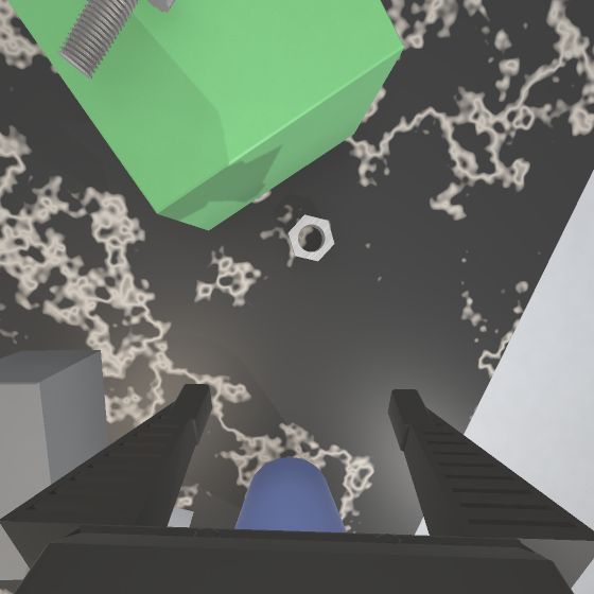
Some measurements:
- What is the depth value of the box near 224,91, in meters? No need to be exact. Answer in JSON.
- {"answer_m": 0.11}
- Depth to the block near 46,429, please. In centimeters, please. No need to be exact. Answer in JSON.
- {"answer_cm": 15}
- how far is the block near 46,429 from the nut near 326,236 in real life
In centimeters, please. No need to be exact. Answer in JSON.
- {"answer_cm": 19}
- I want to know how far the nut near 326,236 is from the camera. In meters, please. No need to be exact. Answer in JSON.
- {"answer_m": 0.18}
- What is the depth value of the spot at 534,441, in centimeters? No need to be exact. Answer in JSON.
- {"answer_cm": 104}
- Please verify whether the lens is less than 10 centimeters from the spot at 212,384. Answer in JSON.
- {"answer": false}
